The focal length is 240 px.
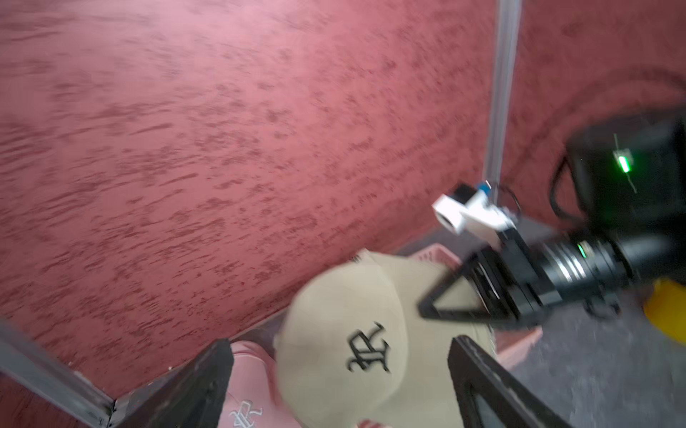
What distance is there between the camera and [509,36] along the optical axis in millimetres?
629

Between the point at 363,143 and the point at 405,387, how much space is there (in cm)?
47.5

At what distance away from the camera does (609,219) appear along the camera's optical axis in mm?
181

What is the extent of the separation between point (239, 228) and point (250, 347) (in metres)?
0.23

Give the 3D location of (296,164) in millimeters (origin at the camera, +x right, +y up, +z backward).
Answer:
(-97, 99, -534)

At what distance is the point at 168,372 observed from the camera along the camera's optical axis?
1.907 feet

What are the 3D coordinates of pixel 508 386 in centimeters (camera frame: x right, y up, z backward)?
(4.7, -4.6, -6.7)

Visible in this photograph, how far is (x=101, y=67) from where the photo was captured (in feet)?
1.16

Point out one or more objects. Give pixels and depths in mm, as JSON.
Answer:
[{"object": "pink cap", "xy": [248, 370], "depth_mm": 431}]

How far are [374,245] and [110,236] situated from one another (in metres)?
0.60

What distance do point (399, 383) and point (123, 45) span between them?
0.55 m

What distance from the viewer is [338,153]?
1.863 feet

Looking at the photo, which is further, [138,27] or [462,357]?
[138,27]

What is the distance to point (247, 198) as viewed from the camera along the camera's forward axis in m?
0.51

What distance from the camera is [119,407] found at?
0.54 meters

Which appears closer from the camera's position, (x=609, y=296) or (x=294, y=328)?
(x=609, y=296)

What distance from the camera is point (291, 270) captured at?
63.4cm

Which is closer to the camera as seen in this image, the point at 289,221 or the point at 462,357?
the point at 462,357
